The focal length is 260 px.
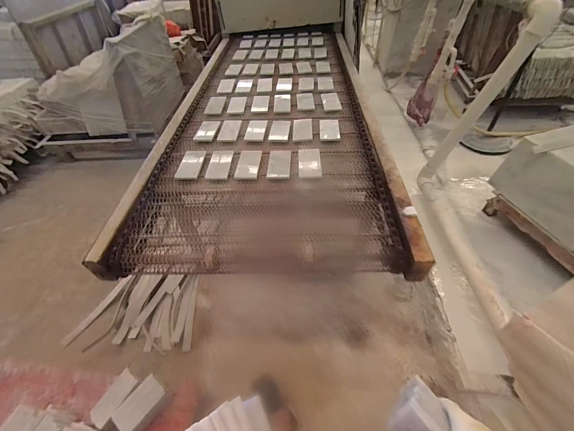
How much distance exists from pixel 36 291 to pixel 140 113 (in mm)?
1244

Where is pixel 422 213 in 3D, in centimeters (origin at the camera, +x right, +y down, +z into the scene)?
(88.0, -1.1, 170.9)

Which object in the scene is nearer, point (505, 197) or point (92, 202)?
point (505, 197)

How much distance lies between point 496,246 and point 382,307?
32.74 inches

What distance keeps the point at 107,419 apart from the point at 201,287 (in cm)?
63.6

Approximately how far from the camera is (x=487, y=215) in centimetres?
156.1

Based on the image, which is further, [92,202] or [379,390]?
[92,202]

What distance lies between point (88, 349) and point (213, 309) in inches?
21.55

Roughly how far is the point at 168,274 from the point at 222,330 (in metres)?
0.42

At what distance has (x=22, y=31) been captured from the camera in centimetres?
186.5

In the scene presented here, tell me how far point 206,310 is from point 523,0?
205.8cm

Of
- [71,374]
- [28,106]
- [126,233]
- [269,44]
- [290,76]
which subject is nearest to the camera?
[126,233]

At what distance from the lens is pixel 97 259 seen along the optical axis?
678mm

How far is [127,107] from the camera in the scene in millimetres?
1798

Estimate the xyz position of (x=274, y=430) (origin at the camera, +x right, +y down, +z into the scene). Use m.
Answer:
(-0.043, 0.709, 0.871)

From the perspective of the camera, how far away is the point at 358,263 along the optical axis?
1.39m

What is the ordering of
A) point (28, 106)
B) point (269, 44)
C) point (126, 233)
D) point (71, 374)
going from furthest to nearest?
1. point (28, 106)
2. point (269, 44)
3. point (71, 374)
4. point (126, 233)

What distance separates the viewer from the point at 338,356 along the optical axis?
1148 mm

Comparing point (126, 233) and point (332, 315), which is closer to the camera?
point (126, 233)

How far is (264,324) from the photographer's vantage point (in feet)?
4.15

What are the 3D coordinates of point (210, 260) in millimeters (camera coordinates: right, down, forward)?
(-201, 119, 694)

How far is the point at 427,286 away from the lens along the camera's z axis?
4.196 ft

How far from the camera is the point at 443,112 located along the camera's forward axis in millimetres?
2354
